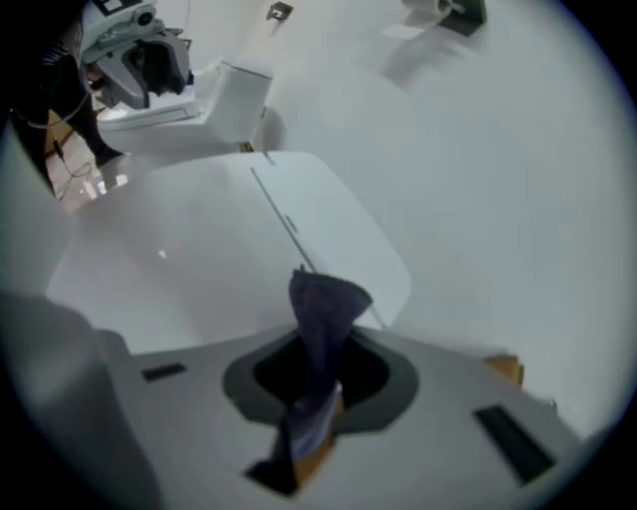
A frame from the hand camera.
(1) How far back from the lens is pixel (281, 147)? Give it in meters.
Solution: Approximately 0.657 m
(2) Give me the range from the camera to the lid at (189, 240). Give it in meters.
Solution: Approximately 0.138 m
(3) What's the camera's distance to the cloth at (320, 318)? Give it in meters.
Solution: Approximately 0.091 m
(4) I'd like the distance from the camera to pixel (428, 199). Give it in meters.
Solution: Approximately 0.311 m
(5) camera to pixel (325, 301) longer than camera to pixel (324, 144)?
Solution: No
